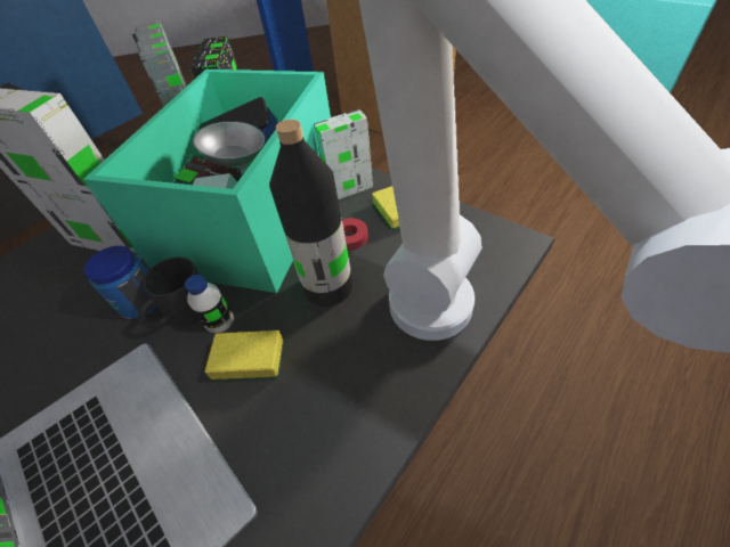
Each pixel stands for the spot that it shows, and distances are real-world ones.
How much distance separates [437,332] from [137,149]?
23.06 inches

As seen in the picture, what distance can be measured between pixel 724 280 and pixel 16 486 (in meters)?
0.79

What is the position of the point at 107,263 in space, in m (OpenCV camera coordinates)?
(-0.412, -0.016, 0.643)

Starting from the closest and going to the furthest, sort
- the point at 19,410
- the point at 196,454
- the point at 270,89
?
the point at 196,454, the point at 19,410, the point at 270,89

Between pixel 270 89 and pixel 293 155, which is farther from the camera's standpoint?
pixel 270 89

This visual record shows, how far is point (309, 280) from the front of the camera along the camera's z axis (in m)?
0.64

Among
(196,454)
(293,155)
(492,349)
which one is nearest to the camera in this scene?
(293,155)

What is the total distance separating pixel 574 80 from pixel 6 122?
2.499ft

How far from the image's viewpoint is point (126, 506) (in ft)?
1.64

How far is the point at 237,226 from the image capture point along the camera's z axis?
23.71 inches

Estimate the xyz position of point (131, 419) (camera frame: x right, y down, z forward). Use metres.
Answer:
(-0.333, 0.209, 0.573)

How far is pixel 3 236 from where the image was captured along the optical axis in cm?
207.6

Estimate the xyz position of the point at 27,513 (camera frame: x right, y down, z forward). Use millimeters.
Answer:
(-423, 301, 505)

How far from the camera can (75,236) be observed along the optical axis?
2.674 feet

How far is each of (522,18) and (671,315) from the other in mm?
234

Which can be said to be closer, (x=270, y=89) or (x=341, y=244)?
(x=341, y=244)

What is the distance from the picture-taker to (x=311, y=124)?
2.515 feet

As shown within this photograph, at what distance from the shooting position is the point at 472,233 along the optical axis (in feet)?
1.87

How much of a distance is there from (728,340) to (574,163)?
164 millimetres

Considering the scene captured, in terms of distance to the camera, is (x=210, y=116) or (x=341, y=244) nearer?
(x=341, y=244)

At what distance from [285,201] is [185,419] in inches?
13.36

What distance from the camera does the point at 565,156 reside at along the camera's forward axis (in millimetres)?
299

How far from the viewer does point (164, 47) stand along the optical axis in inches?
29.28
